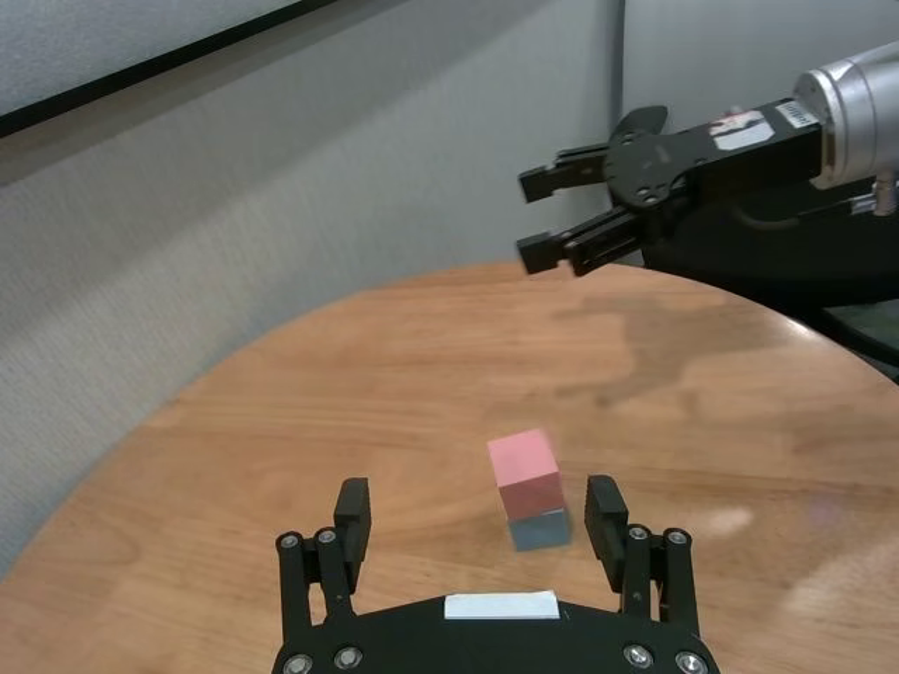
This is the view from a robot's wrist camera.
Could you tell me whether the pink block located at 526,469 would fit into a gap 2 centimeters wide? nope
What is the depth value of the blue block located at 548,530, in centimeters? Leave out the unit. 28.7
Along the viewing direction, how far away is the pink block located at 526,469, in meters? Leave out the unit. 0.266
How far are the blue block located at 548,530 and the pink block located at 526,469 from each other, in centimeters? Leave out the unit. 4.4
